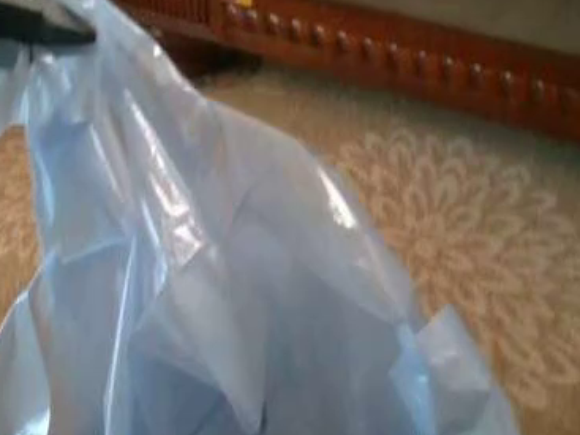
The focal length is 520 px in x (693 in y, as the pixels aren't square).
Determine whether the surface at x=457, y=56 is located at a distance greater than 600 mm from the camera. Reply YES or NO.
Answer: YES
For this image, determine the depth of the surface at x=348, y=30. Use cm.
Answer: 79.9
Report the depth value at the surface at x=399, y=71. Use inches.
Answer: 31.0
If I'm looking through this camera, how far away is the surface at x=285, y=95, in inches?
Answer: 38.0
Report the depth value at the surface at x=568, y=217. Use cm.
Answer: 74.7
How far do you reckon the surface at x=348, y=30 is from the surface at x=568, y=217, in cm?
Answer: 37.3
